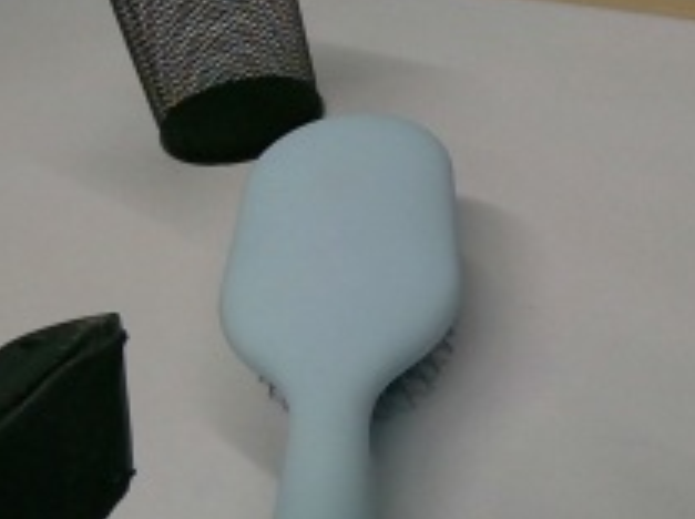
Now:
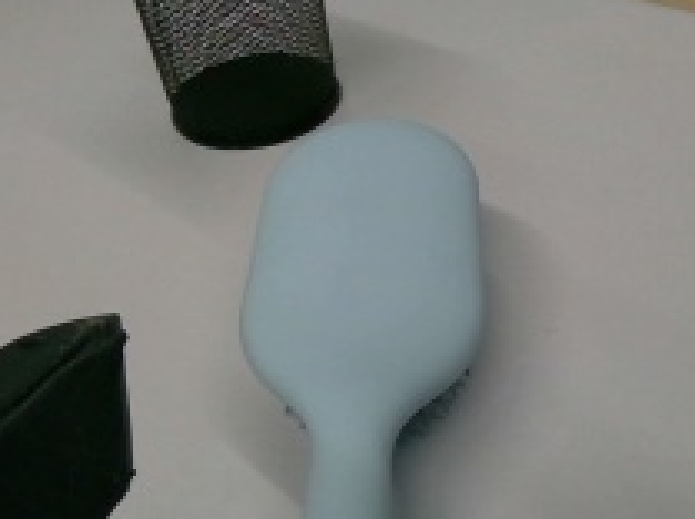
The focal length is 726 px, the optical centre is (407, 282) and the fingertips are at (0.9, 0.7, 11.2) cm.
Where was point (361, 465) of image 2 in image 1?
[337, 435]
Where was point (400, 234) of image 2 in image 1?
[375, 212]
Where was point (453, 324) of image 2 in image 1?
[429, 295]
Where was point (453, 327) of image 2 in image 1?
[429, 298]
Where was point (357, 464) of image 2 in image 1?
[333, 434]
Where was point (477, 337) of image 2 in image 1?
[453, 310]
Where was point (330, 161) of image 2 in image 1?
[307, 151]
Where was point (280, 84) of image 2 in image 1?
[265, 102]
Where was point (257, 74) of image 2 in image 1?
[242, 95]
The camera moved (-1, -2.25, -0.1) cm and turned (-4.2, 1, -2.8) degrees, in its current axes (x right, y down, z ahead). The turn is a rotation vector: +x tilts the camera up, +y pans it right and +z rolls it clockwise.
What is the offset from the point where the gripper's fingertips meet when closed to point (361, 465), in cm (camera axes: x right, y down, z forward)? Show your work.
Match in image 1: (337, 435)
Lens distortion: small
Without the rotation = (337, 435) rotated by (4.2, -1, 2.8) degrees = (319, 377)
Shift in y = 377 - 465 = -88 px
Pixels from centre = 377 - 282 = 95 px
Depth = (focal length * move down - pixels from centre * move ahead) / shift = (726 * (-2.25) - 95 * (-0.1)) / (-88) = (-1633.5 - (-9.5)) / (-88) = -1624 / (-88) = 18.5 cm
Right of the camera = (x - centre x) * depth / focal length = (361 - 407) * 18.5 / 726 = -1.2 cm
Down from the camera = (y - centre y) * depth / focal length = (465 - 282) * 18.5 / 726 = 4.7 cm
From the fingertips = (right, down, depth) - fingertips = (-1.2, 4.7, 18.5) - (0.9, 0.7, 11.2) = (-2.1, 4.0, 7.3) cm
Between the fingers? no
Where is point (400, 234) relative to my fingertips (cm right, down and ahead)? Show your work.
Match in image 1: (375, 212)
Lens distortion: small
Without the rotation = (375, 212) rotated by (4.2, -1, 2.8) degrees = (367, 156)
Shift in y = 156 - 234 = -78 px
Pixels from centre = 156 - 282 = -126 px
Depth = (focal length * move down - pixels from centre * move ahead) / shift = (726 * (-2.25) - (-126) * (-0.1)) / (-78) = (-1633.5 - 12.6) / (-78) = -1646.1 / (-78) = 21.1 cm
Right of the camera = (x - centre x) * depth / focal length = (400 - 407) * 21.1 / 726 = -0.2 cm
Down from the camera = (y - centre y) * depth / focal length = (234 - 282) * 21.1 / 726 = -1.4 cm
From the fingertips = (right, down, depth) - fingertips = (-0.2, -1.4, 21.1) - (0.9, 0.7, 11.2) = (-1.1, -2.1, 9.9) cm
Between the fingers? no
